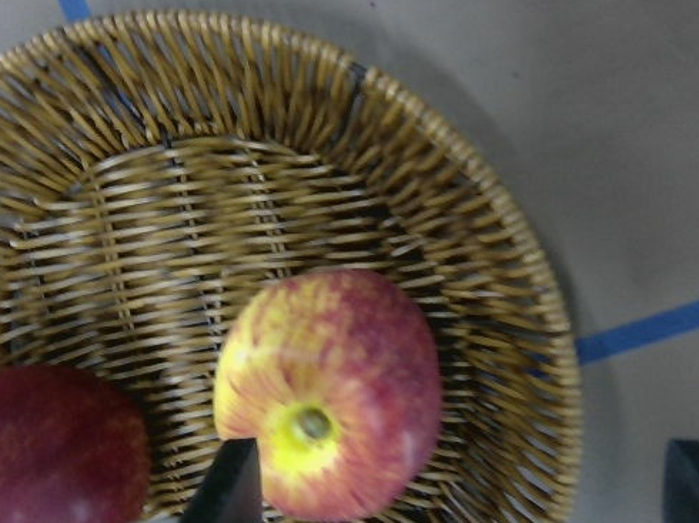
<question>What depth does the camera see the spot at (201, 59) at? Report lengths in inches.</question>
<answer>8.7in</answer>
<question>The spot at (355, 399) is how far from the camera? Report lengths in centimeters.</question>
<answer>20.0cm</answer>
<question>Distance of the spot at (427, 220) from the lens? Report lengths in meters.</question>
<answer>0.240m</answer>
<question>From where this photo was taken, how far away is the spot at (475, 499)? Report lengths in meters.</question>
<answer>0.254m</answer>
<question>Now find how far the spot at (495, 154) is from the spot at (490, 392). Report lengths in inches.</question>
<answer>3.5in</answer>
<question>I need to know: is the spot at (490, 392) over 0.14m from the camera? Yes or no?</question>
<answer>yes</answer>
